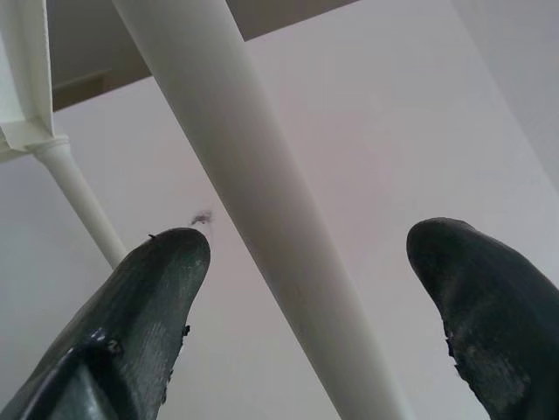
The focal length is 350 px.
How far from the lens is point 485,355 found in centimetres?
6.8

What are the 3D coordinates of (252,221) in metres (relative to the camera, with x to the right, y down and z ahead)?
(-0.007, 0.004, 0.091)

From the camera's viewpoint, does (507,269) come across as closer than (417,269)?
Yes

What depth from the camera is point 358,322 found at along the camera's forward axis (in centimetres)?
10.4

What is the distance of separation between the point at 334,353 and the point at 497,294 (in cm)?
5.1

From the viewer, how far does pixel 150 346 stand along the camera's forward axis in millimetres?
64

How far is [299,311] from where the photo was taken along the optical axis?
3.94 inches

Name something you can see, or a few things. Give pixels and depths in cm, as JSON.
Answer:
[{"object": "top rail", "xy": [253, 200], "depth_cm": 8.9}]

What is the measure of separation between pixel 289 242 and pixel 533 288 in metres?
0.05

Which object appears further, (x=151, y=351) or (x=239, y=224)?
(x=239, y=224)

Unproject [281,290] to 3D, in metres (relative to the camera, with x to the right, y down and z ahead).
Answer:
(0.001, 0.024, 0.099)

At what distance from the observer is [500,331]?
0.209 feet

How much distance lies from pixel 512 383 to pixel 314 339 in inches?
2.02

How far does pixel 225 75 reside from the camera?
7.8cm

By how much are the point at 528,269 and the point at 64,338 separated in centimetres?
8.6

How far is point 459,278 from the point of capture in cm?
7.6

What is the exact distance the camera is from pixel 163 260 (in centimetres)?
7.6
